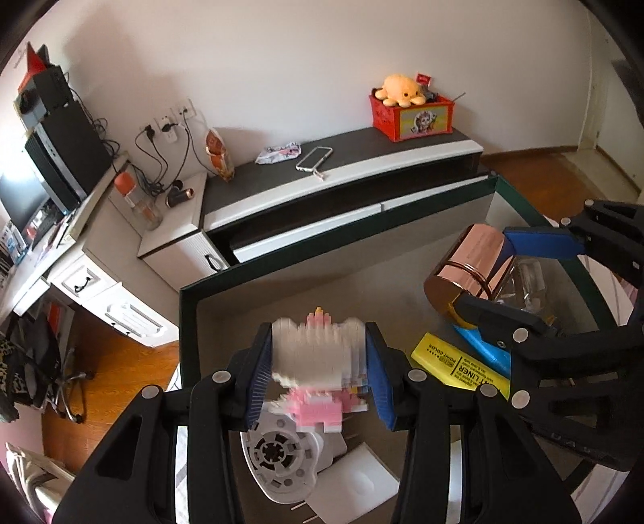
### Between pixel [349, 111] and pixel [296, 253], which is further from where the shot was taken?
pixel [349, 111]

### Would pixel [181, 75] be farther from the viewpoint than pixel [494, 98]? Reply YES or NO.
NO

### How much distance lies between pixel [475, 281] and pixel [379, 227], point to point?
~78 millimeters

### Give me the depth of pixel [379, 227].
~168 millimeters

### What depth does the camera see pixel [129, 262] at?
~704 millimeters

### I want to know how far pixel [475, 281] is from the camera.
~110 millimeters

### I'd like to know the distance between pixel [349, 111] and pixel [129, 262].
~1069 millimeters

